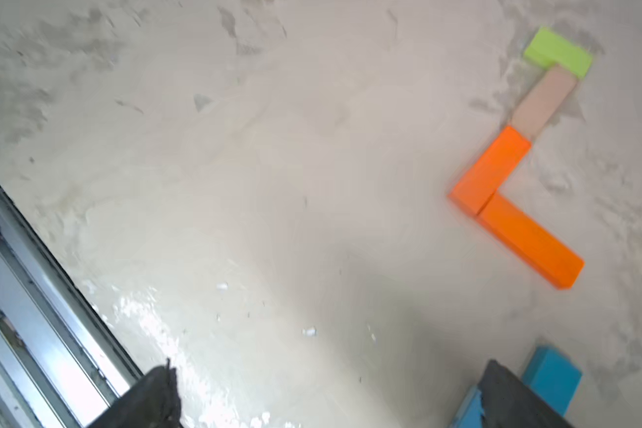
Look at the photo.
Which lies nearer to the arm's fingertips, the tan block at (555, 86) or the blue block at (552, 376)?
blue block
What depth does the camera see the orange block at (555, 262) at? I need it in centimetres. Leave out the unit.
28.1
Estimate the vertical offset, in the gripper frame, from the end-effector axis to the green block at (548, 51). I need it in centimetres. Leave out the unit. Use signs: + is up.
+6.9
Looking down the gripper's axis, how far ahead of the tips is the green block at (548, 51)? I need it in centimetres. Leave out the unit.
31.3
Which way, and how far, should the hand shift sideways to be centered on the orange block at (555, 262)? I need it in centimetres. Leave out the unit. Count right as positive.
+19.0
